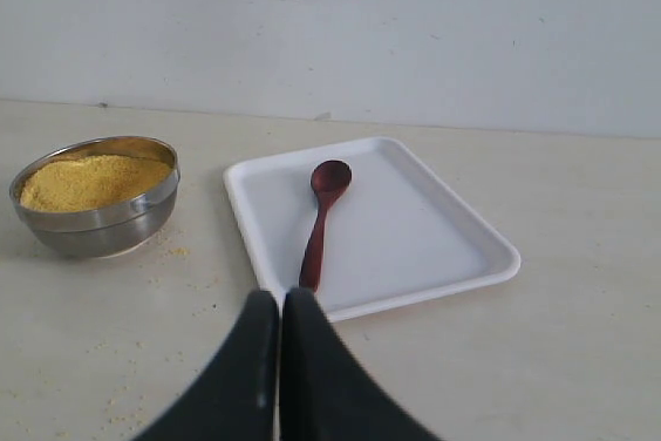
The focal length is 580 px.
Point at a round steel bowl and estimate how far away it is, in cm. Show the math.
Position in the image: (102, 232)
Endpoints: (20, 218), (179, 178)
Apparent span = √((179 − 20)² + (218 − 178)²) = 164 px
Real span ≈ 12.7 cm
Depth = focal length × real span ÷ apparent span = 580 × 12.7 ÷ 164 = 44.9 cm
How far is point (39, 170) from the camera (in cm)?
52.0
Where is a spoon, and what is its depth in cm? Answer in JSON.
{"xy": [331, 176], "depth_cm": 56.2}
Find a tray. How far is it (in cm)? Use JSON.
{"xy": [407, 242], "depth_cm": 48.2}
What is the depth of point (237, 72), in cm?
72.2
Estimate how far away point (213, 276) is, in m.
0.465
